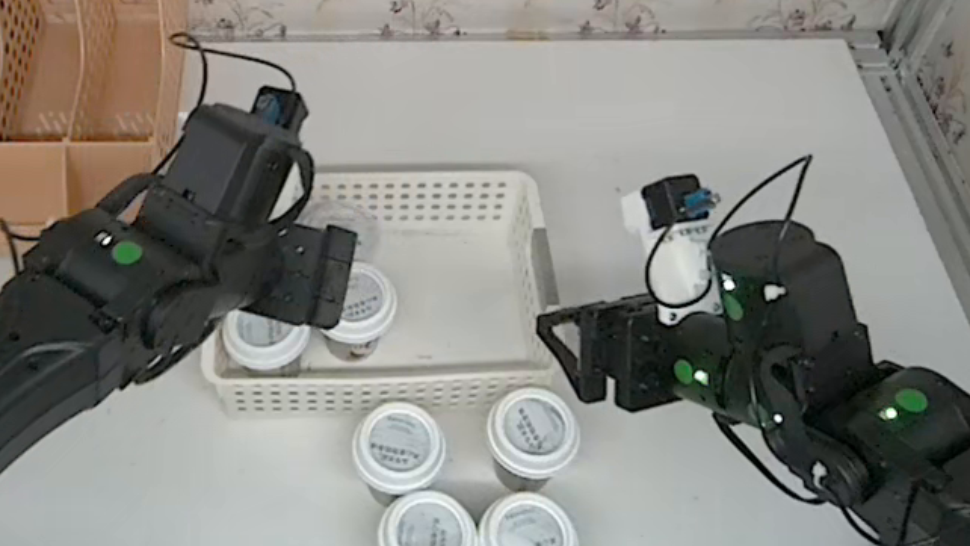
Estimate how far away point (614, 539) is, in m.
0.878
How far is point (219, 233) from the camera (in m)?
0.599
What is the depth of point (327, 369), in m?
0.977
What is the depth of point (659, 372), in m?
0.704
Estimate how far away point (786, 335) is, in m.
0.603
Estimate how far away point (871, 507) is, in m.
0.563
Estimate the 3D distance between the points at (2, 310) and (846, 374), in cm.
44.9
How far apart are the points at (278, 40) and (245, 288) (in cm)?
64.6
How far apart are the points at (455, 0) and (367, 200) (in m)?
0.318
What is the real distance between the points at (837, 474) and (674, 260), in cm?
18.5
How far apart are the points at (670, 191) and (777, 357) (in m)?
0.138
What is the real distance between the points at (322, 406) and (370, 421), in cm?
6.6
